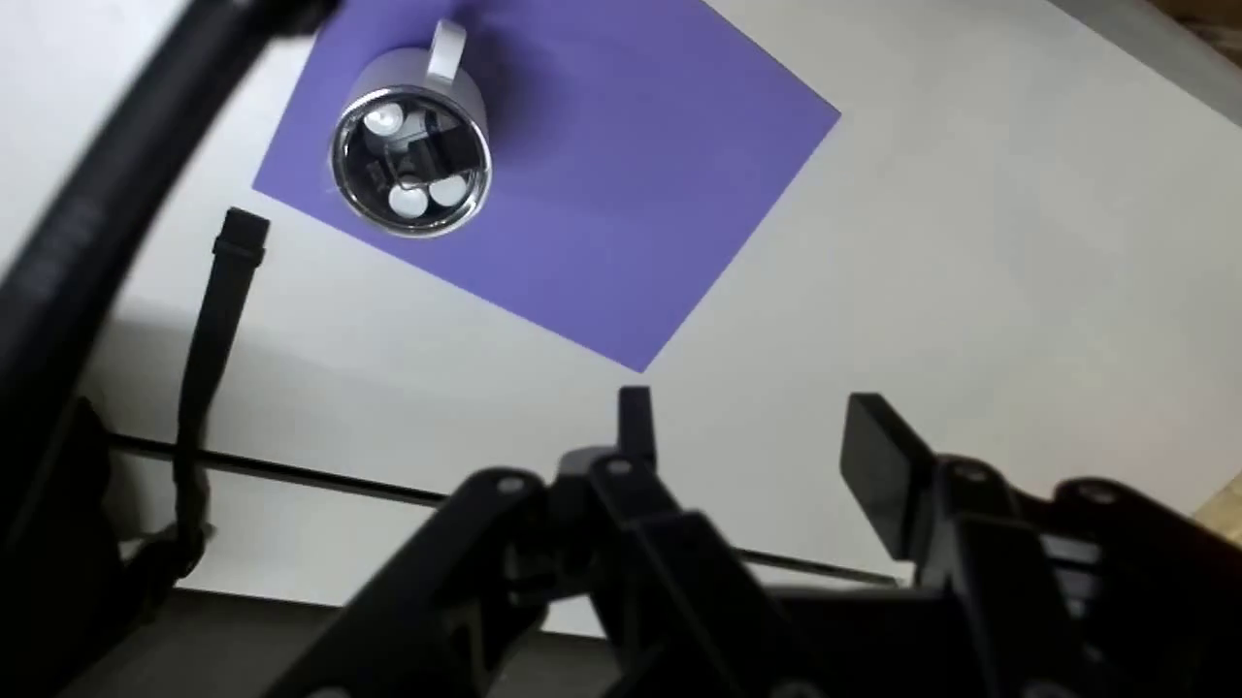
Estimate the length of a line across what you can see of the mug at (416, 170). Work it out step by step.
Real size ≈ 11.3 cm
Endpoints: (387, 52), (432, 236)
Size in pixels = sqrt((432 - 387)^2 + (236 - 52)^2) = 189 px
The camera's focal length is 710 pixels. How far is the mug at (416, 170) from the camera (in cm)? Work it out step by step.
Depth = focal length * real size / size in pixels = 710 * 11.3 / 189 = 42.4 cm
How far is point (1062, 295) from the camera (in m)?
0.670
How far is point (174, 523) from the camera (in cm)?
61.8
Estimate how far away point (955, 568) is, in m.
0.096
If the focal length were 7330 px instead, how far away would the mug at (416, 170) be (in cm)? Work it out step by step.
Depth = focal length * real size / size in pixels = 7330 * 11.3 / 189 = 438.2 cm
